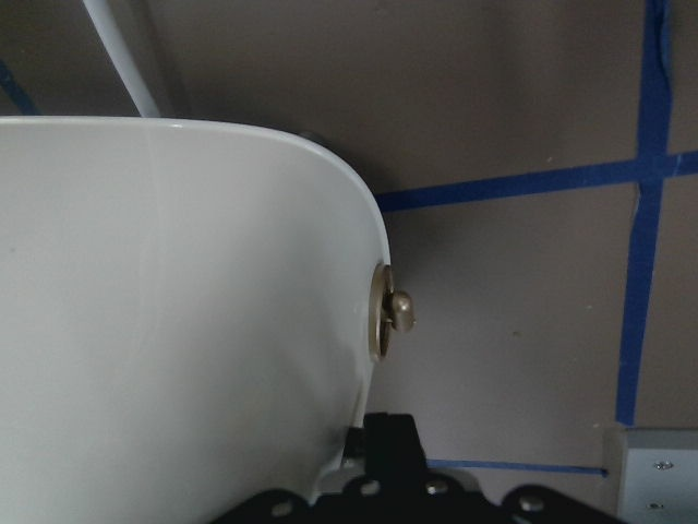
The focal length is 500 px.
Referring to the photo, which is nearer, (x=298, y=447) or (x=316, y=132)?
(x=298, y=447)

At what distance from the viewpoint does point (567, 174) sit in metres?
0.19

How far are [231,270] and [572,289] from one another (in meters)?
0.15

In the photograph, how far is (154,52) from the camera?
19.1 centimetres

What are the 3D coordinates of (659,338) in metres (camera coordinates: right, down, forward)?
(0.148, 0.039, 0.245)

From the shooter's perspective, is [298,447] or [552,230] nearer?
[298,447]

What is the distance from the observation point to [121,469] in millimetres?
187

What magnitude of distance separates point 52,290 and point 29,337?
0.064ft

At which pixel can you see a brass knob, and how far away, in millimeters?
(398, 311), 188 millimeters

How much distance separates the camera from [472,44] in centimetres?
16.6

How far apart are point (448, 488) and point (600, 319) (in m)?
0.17

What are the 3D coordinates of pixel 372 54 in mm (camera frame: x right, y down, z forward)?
(6, -71, 175)

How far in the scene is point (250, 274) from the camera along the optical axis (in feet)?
0.63

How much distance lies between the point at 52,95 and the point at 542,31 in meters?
0.20

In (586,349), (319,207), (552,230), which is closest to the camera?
(319,207)

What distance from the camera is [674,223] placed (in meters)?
0.20

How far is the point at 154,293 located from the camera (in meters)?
0.20

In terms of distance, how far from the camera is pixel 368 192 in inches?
7.74
